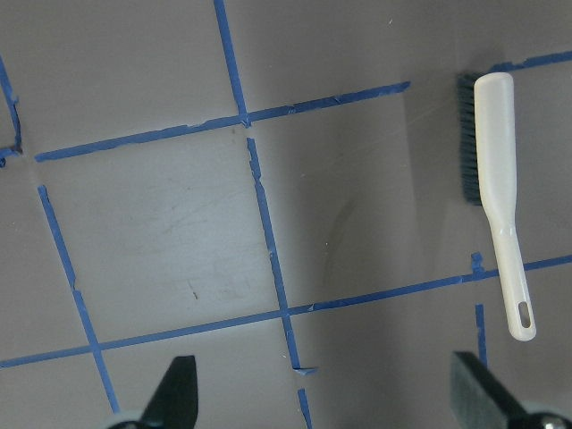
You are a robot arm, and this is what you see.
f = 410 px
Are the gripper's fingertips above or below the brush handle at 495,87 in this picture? below
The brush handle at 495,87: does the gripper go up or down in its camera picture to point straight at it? up
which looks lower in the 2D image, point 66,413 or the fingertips point 66,413
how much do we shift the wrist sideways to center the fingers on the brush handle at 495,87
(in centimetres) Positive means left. -19.2
